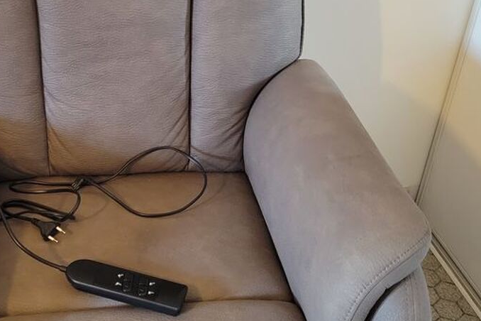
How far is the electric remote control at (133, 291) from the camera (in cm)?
93.3
